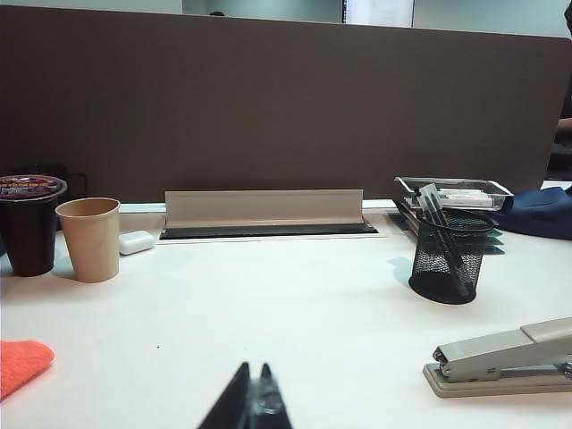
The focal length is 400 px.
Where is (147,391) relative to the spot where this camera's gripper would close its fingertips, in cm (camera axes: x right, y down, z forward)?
(-11.5, 11.2, 25.3)

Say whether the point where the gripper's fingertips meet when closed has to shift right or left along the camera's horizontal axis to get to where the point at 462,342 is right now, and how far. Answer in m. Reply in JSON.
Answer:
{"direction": "right", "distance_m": 0.163}

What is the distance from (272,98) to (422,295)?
0.428 meters

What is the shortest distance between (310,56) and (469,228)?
407 millimetres

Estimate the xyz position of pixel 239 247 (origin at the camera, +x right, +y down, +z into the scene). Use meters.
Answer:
(-0.086, 0.050, 0.638)

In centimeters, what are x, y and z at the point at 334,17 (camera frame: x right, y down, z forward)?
(24.2, -116.9, 240.4)

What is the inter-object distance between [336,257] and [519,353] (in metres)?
0.296

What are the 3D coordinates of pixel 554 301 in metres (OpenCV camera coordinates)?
(0.328, 0.108, 0.512)

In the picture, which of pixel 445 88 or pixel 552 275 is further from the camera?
pixel 445 88

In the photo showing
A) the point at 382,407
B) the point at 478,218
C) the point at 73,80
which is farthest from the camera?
the point at 73,80

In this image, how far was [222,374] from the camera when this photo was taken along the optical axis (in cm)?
37.0

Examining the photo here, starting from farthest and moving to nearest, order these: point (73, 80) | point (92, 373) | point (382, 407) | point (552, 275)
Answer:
point (73, 80)
point (552, 275)
point (92, 373)
point (382, 407)

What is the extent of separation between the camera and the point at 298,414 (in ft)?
1.082

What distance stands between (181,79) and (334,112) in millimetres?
277

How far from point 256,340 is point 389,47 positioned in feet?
1.874

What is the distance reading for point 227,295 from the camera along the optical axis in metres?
0.500

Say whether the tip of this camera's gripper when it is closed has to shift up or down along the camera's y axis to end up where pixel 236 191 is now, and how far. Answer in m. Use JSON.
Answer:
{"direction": "up", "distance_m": 0.082}

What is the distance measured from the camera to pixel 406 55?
2.433ft

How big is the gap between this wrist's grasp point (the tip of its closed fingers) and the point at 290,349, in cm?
32.6

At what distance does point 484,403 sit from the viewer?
13.68 inches

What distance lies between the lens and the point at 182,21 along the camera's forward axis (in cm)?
66.2

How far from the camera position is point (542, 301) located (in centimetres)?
51.1

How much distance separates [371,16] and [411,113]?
1.560 m

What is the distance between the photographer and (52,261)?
0.555m

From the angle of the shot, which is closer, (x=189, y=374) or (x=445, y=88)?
(x=189, y=374)

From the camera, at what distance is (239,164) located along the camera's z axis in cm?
76.3

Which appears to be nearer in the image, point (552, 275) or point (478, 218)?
point (478, 218)
